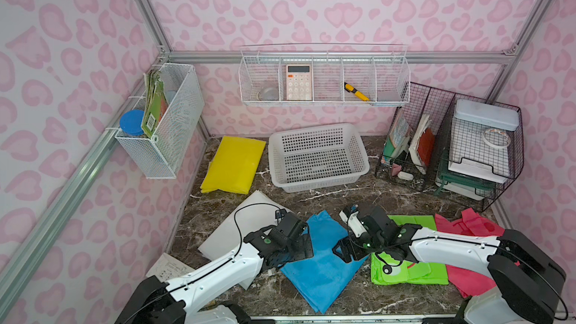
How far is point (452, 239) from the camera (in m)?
0.55
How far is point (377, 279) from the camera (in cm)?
83.1
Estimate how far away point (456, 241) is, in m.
0.54
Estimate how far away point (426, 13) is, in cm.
88.7
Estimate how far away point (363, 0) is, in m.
0.86
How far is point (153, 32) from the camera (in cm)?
87.9
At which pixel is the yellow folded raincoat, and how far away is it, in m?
(234, 166), 1.123 m
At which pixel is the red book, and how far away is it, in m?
(421, 149), 1.082 m
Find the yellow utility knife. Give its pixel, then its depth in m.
(348, 87), 0.995 m
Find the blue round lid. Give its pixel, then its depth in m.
(132, 118), 0.667 m
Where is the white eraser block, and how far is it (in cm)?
(402, 175), 104.5 cm
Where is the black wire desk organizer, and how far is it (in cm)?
(469, 150), 89.8 cm
